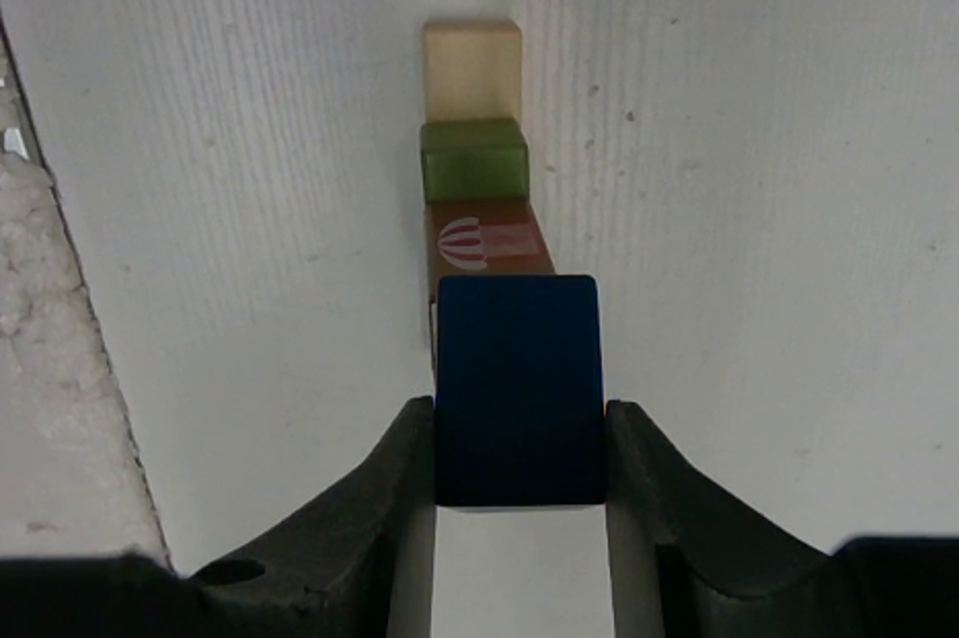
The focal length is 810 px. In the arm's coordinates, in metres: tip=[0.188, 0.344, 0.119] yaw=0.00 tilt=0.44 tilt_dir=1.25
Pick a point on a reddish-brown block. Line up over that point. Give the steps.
Reddish-brown block: pixel (487, 234)
Spot straight below the gripper: (530, 397)
Offset right in the picture: about -0.002 m
Offset up in the picture: about 0.007 m
Picture right, in the arm's axes = (cos(yaw), sin(yaw)) = (cos(0.00), sin(0.00)) = (1.000, 0.000)
Picture up, in the arm's axes = (-sin(yaw), cos(yaw)) = (0.000, 1.000)
Move = offset right * picture right + offset up * picture up = -0.002 * (1.000, 0.000) + 0.007 * (0.000, 1.000) = (-0.002, 0.007) m
New position = tip + move = (0.188, 0.344) + (-0.002, 0.007) = (0.186, 0.351) m
Length of the move = sqrt((-0.002)^2 + 0.007^2) = 0.007 m
Lined up before the move (within 0.02 m)? 0.007 < 0.02, so yes
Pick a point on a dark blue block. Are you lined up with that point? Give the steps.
Dark blue block: pixel (520, 380)
Spot straight below the gripper: (530, 397)
Offset right in the picture: about -0.003 m
Offset up in the picture: about 0.011 m
Picture right, in the arm's axes = (cos(yaw), sin(yaw)) = (cos(0.00), sin(0.00)) = (1.000, 0.000)
Picture up, in the arm's axes = (-sin(yaw), cos(yaw)) = (0.000, 1.000)
Move = offset right * picture right + offset up * picture up = -0.003 * (1.000, 0.000) + 0.011 * (0.000, 1.000) = (-0.003, 0.011) m
New position = tip + move = (0.188, 0.344) + (-0.003, 0.011) = (0.185, 0.355) m
Length of the move = sqrt((-0.003)^2 + 0.011^2) = 0.011 m
Lined up (within 0.02 m)? 0.011 < 0.02, so yes
